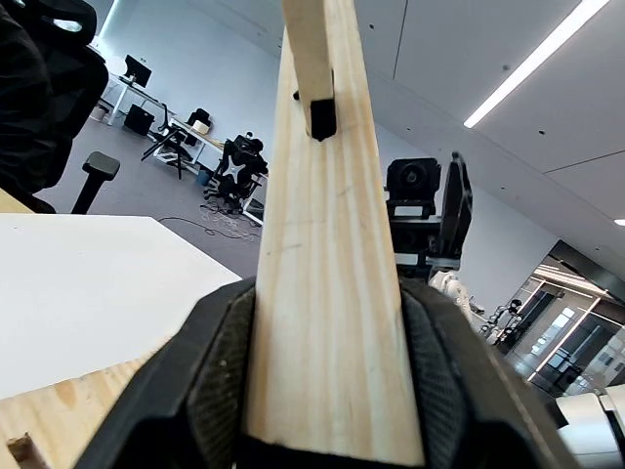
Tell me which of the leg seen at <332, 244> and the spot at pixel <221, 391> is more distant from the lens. leg seen at <332, 244>
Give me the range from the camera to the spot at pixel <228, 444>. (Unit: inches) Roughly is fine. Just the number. 3
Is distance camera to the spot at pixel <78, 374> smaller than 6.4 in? no
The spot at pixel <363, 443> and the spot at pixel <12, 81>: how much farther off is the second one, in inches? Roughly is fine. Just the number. 27
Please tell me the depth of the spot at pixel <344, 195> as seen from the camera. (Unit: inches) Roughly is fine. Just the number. 4
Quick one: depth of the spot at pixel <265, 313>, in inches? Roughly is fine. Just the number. 3
